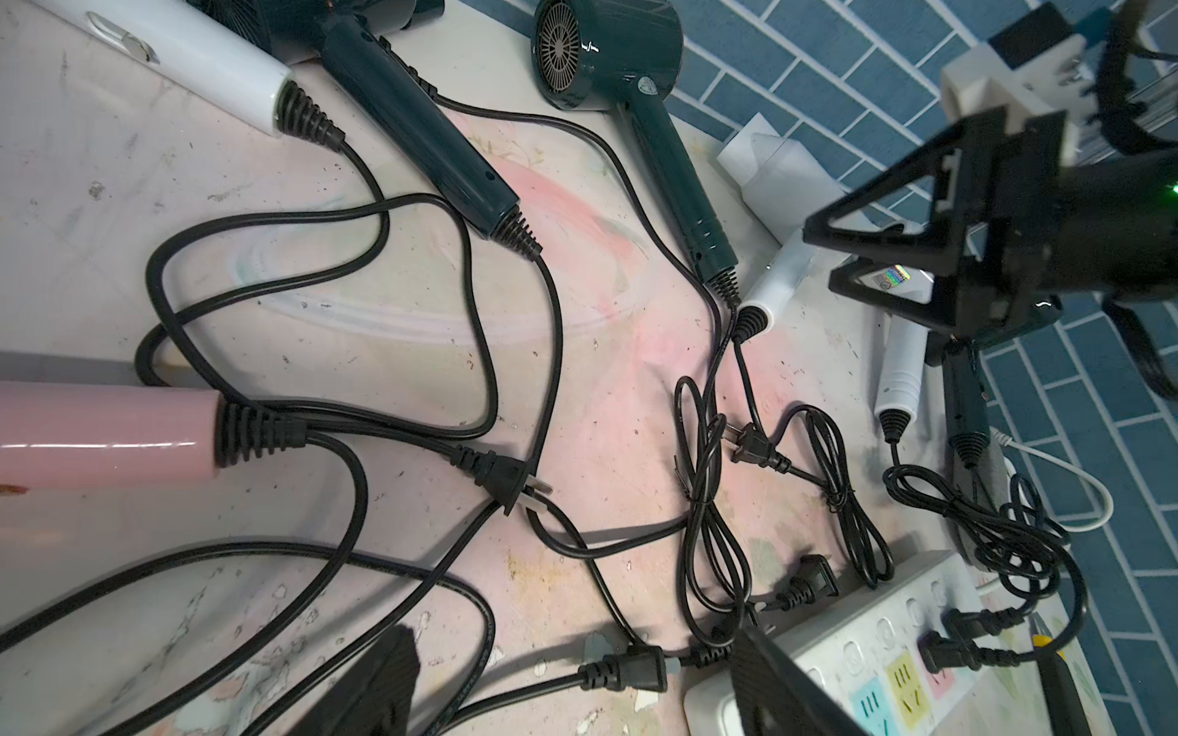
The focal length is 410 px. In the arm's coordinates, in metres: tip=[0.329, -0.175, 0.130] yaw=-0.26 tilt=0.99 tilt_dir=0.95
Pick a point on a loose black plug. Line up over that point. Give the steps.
Loose black plug: at (627, 670)
Where the gripper would land: (456, 613)
Error right in the picture ~ 0.079 m
Error up in the picture ~ -0.024 m
Picture right, in the arm's axes = (cos(yaw), sin(yaw)) = (cos(-0.26), sin(-0.26)) = (0.966, -0.257)
Picture up, in the arm's axes = (-sin(yaw), cos(yaw)) = (0.257, 0.966)
Move = error right * picture right + error up * picture up = 0.079 * (0.966, -0.257) + (-0.024) * (0.257, 0.966) = (0.070, -0.043) m
Target = tip + move = (0.329, -0.175) + (0.070, -0.043) = (0.399, -0.218) m
Distance to move = sqrt(0.070**2 + (-0.043)**2) = 0.082 m
Lined up already (within 0.02 m)? 0.082 >= 0.02, so no
